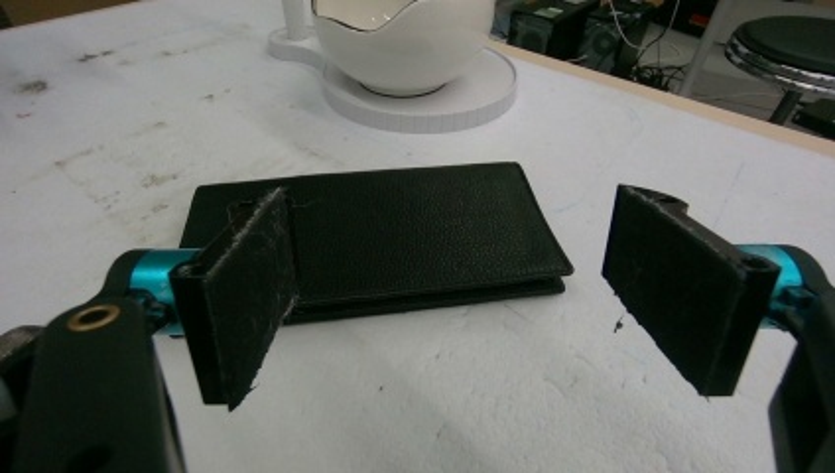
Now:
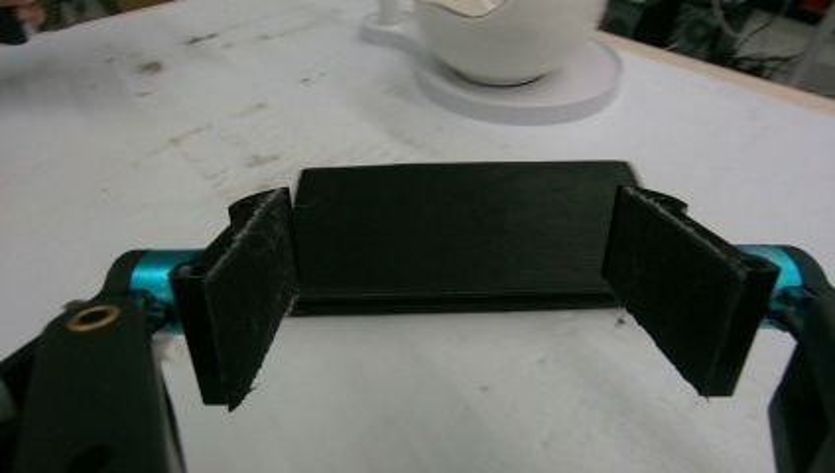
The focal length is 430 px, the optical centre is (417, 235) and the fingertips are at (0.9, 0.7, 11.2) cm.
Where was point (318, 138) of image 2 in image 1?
[220, 155]
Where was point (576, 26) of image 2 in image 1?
[468, 37]
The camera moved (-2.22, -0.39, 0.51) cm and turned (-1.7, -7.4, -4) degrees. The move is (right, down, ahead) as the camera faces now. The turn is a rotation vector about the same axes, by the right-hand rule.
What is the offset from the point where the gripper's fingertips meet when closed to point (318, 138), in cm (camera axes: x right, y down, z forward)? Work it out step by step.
Match in image 1: (220, 155)
Lens distortion: small
Without the rotation = (220, 155) rotated by (1.7, 7.4, 4) degrees = (289, 135)
Parallax in x = 289 - 318 = -29 px
Pixels from centre = 289 - 417 = -128 px
Depth = (focal length · move right - pixels from centre · move ahead) / parallax = (430 · (-2.22) - (-128) · 0.51) / (-29) = (-954.6 - (-65.28)) / (-29) = -889.32 / (-29) = 30.7 cm
Right of the camera = (x - centre x) · depth / focal length = (318 - 417) · 30.7 / 430 = -7.1 cm
Down from the camera = (y - centre y) · depth / focal length = (138 - 235) · 30.7 / 430 = -6.9 cm
From the fingertips = (right, down, depth) - fingertips = (-7.1, -6.9, 30.7) - (0.9, 0.7, 11.2) = (-8.0, -7.6, 19.5) cm
Between the fingers? no
